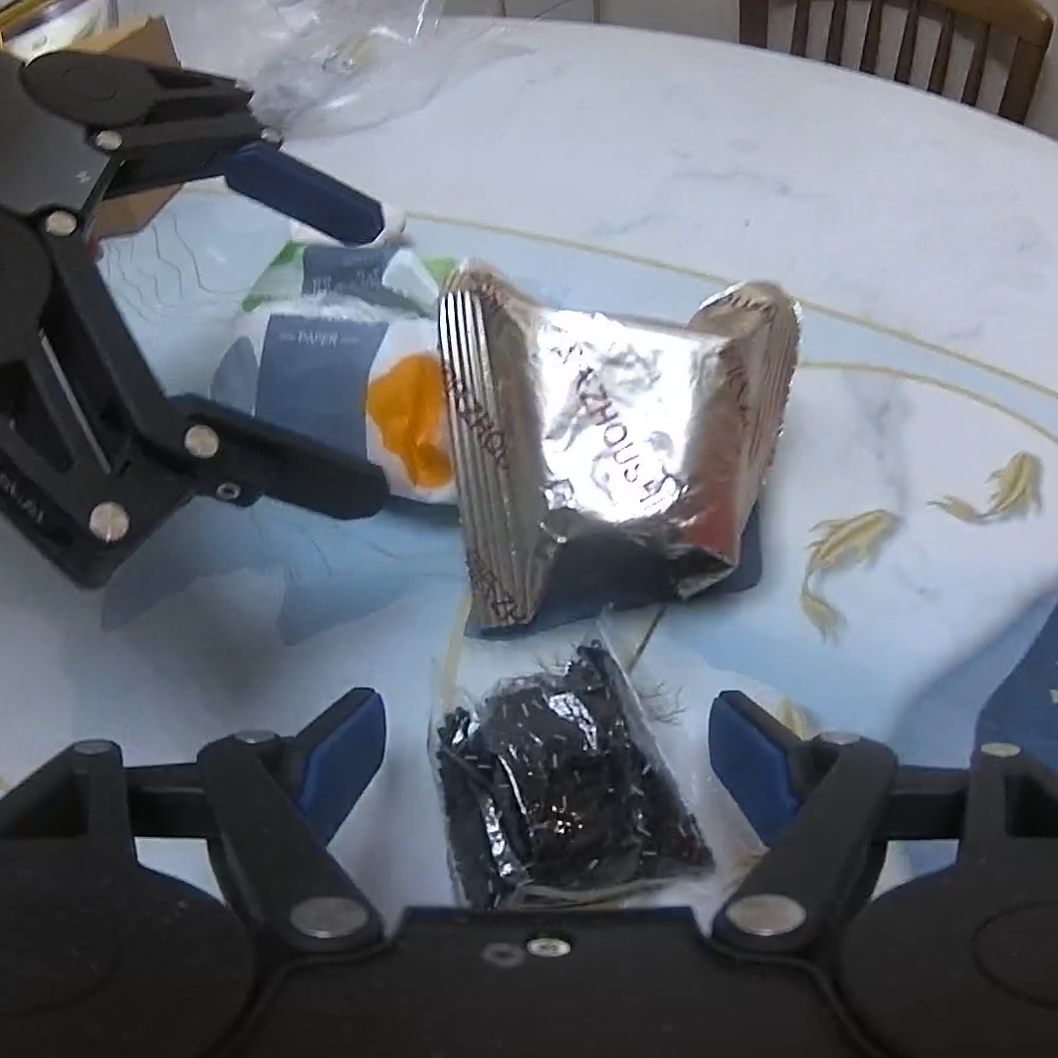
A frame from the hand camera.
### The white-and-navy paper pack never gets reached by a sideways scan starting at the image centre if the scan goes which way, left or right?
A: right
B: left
A

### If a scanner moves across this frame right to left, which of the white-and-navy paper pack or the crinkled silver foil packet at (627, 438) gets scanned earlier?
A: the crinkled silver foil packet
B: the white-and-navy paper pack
A

